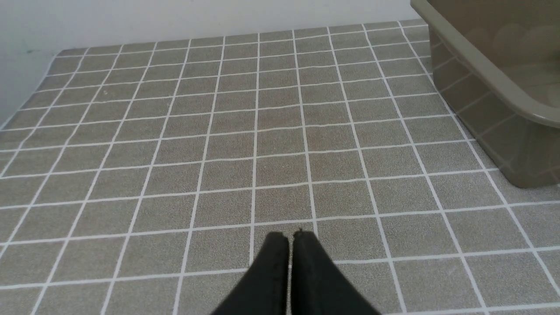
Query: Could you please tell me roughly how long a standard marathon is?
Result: About 42.2 kilometres
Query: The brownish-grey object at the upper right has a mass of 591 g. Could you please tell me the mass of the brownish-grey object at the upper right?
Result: 591 g
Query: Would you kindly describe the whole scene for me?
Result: The view shows a grey surface marked with a grid of pale lines, with a plain light area beyond its far edge. A brownish-grey object with a rim, which looks like a bin or container, is partly visible at the upper right. The dark tip of what is probably the gripper points in from the bottom edge.
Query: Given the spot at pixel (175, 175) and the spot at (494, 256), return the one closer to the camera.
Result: It looks like the spot at (494, 256) is nearer.
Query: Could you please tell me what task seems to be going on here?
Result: No clear task is visible
